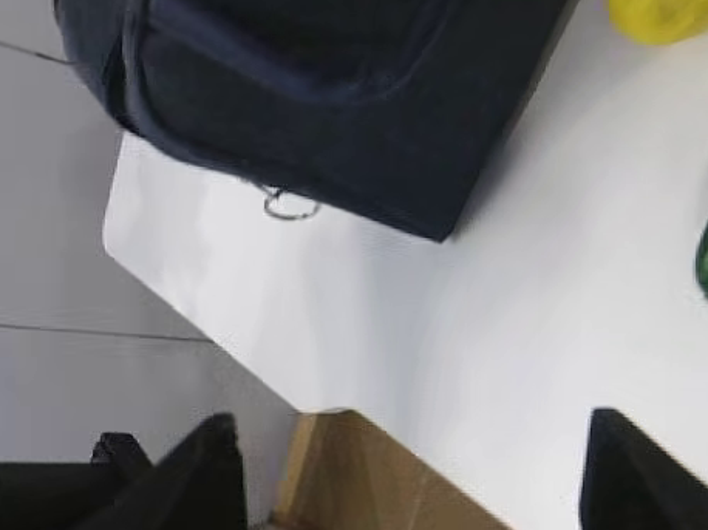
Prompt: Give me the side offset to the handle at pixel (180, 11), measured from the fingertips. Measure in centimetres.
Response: My estimate is 7.0cm to the left.

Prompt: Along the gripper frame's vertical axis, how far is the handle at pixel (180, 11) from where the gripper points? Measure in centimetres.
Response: Move 5.7cm up.

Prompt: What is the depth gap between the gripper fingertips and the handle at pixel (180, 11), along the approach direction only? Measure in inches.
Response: Around 6.6in forward.

